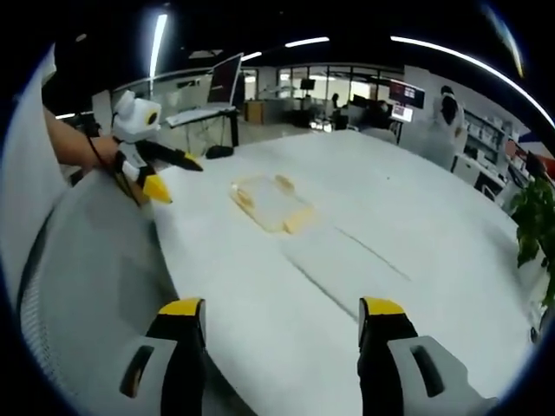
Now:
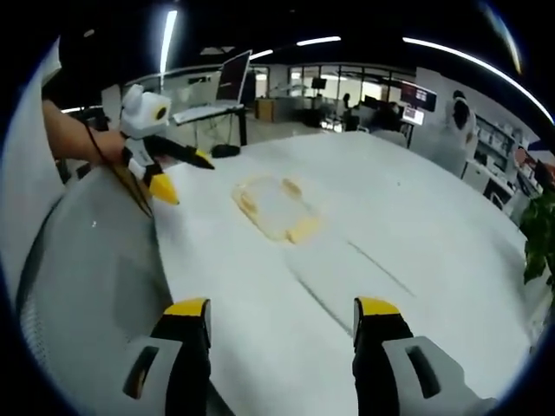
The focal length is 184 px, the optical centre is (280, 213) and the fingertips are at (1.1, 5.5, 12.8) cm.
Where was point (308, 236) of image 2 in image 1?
[303, 227]
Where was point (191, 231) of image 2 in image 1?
[185, 230]
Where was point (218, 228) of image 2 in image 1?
[216, 223]
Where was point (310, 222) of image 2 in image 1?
[305, 215]
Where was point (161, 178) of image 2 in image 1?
[154, 178]
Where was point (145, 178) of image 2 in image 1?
[139, 179]
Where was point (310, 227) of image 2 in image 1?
[305, 219]
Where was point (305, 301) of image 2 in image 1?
[305, 288]
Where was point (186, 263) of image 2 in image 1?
[183, 261]
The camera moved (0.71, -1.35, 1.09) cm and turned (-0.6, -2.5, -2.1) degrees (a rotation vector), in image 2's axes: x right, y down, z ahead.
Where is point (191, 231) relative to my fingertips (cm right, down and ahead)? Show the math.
Same point in image 1: (185, 230)
Lens distortion: small
Corrected for the turn = (185, 230) rotated by (0.6, 2.5, 2.1) degrees = (195, 224)
Shift in y = 224 - 231 = -7 px, too small to triangulate
Estimated depth: about 28.8 cm
Right of the camera: about -15.3 cm
Down from the camera: about 3.2 cm
From the fingertips = (right, down, depth) - fingertips = (-15.3, 3.2, 28.8) - (1.1, 5.5, 12.8) = (-16.4, -2.3, 16.0) cm
Between the fingers? no
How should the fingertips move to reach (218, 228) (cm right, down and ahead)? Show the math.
Same point in image 1: (216, 223)
Lens distortion: small
Corrected for the turn = (216, 223) rotated by (0.6, 2.5, 2.1) degrees = (225, 219)
Shift in y = 219 - 228 = -9 px, too small to triangulate
Estimated depth: about 29.9 cm
Right of the camera: about -10.4 cm
Down from the camera: about 2.6 cm
From the fingertips = (right, down, depth) - fingertips = (-10.4, 2.6, 29.9) - (1.1, 5.5, 12.8) = (-11.5, -2.9, 17.1) cm
Between the fingers? no
